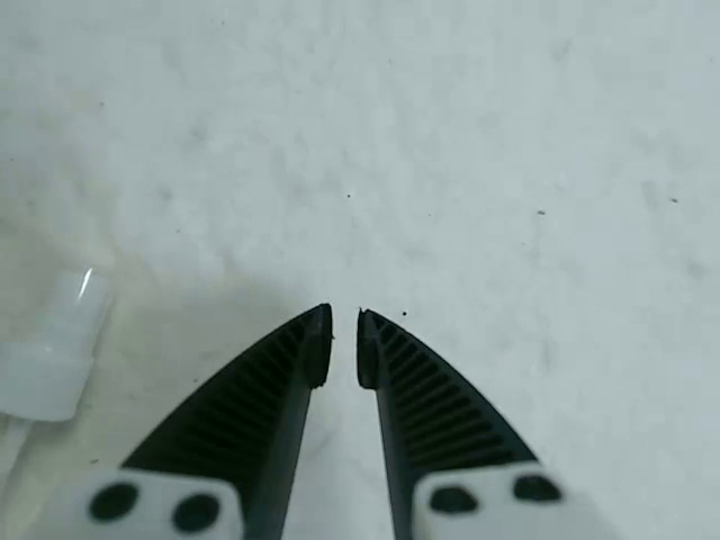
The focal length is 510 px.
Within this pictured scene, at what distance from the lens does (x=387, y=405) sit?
0.10 metres

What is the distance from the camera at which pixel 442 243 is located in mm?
159

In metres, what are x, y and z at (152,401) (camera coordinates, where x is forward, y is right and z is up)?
(0.149, -0.064, -0.038)

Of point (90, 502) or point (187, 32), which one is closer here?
point (90, 502)

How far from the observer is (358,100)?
15.9 centimetres

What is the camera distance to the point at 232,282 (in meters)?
0.15

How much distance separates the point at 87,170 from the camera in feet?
0.50

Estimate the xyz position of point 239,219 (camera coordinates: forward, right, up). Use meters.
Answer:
(0.154, -0.040, 0.015)

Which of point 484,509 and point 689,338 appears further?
point 689,338

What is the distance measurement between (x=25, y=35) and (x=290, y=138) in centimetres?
8.7

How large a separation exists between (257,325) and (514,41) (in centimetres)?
12.2

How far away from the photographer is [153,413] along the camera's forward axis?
0.490ft

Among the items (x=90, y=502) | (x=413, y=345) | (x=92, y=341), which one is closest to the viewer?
(x=90, y=502)

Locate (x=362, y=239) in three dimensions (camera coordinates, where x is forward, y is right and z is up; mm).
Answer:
(157, -2, 10)

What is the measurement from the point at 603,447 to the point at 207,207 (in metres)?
0.14

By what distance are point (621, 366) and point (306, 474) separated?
103 millimetres

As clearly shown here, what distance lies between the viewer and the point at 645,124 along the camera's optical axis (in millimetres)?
165

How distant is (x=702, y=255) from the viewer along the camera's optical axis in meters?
0.16

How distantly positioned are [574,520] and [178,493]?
0.06 m

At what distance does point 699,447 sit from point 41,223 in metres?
0.21

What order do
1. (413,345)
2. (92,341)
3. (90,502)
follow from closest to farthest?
(90,502)
(413,345)
(92,341)

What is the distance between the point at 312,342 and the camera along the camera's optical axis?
0.390 ft

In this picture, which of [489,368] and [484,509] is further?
[489,368]
